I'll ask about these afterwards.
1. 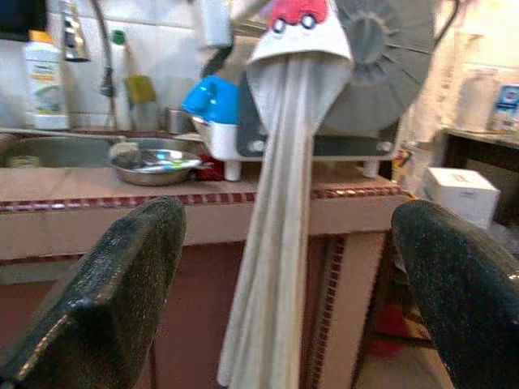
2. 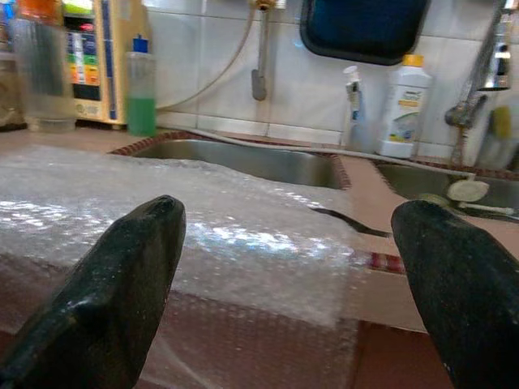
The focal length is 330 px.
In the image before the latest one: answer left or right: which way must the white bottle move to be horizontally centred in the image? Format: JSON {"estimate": "right"}
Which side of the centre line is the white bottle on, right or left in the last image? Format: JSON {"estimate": "right"}
